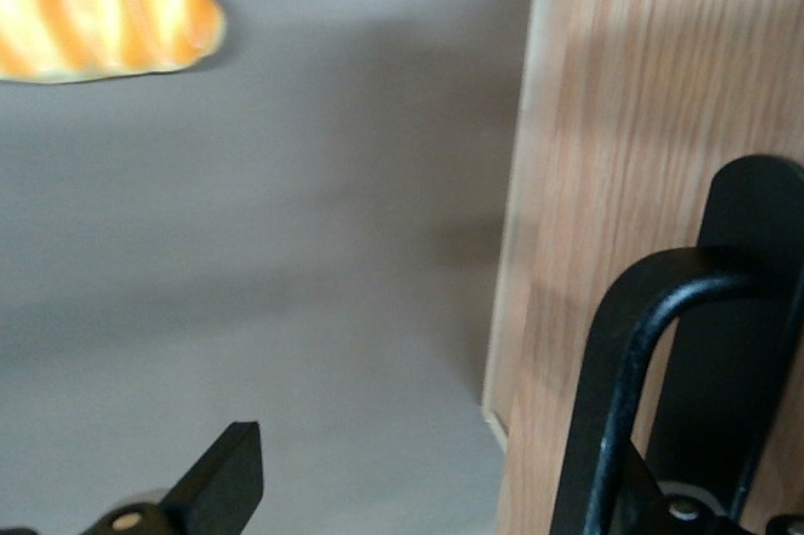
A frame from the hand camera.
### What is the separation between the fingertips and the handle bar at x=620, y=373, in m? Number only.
0.067

